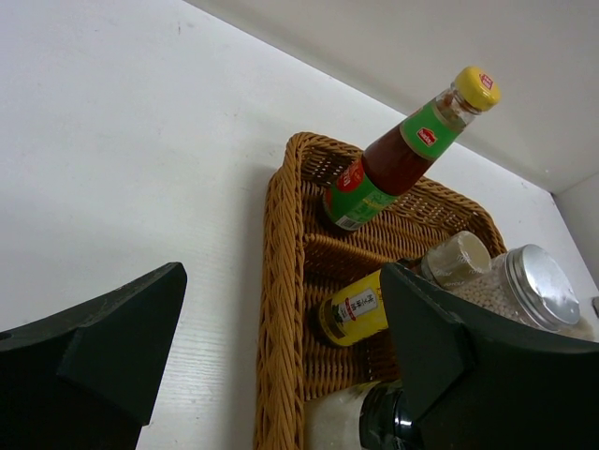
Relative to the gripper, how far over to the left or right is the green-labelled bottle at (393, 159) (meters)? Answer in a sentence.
The horizontal offset in the image from the tool tip to the green-labelled bottle at (393, 159) is 0.087 meters to the right.
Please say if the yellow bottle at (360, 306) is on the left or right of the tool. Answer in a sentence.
In the photo, the yellow bottle at (360, 306) is found to the right of the gripper.
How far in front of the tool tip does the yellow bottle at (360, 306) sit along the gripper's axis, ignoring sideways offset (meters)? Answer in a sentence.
Counting only the direction the gripper points, the yellow bottle at (360, 306) is ahead of the jaw tips by 0.042 meters.
